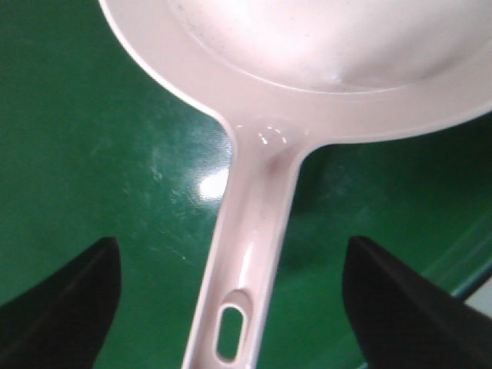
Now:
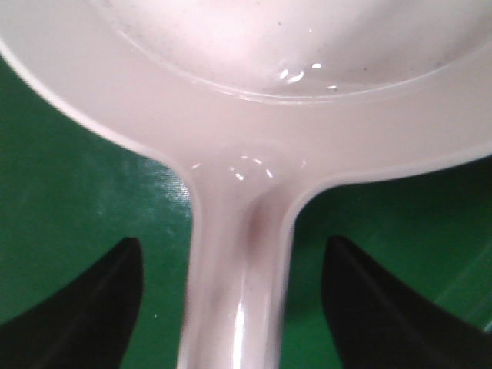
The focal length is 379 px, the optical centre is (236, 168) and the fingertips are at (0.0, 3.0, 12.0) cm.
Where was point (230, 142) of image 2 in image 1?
[261, 112]
